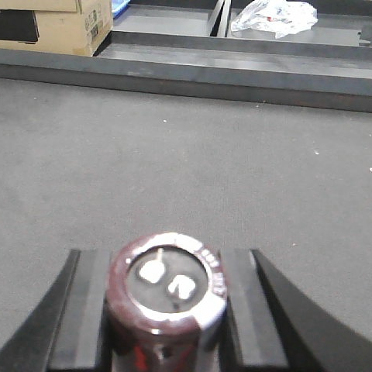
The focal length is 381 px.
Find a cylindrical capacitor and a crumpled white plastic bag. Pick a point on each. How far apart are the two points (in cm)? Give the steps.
Cylindrical capacitor: at (168, 290), depth ≈ 8.8 cm
Crumpled white plastic bag: at (277, 15), depth ≈ 142.7 cm
Offset across the image ≈ 74.8 cm
Depth offset = 142.7 - 8.8 = 133.9 cm
Total distance = √(offset across the image² + depth offset²) = √(74.8² + 133.9²) = 153.4 cm
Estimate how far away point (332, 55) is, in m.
1.058
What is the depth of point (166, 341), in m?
0.082
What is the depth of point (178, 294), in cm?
8.8
